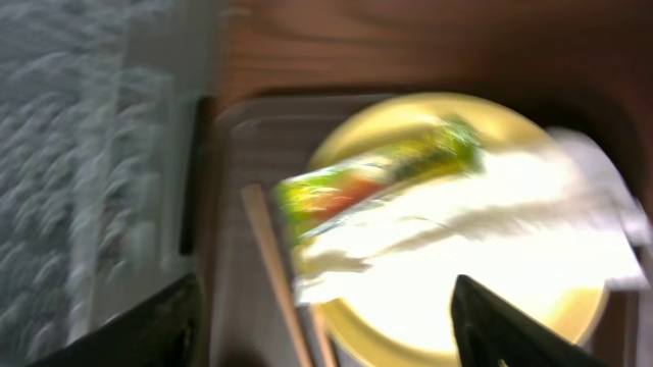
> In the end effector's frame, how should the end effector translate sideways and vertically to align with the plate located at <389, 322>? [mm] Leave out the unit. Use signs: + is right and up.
+46, -119
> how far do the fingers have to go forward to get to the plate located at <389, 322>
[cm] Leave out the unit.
10.2
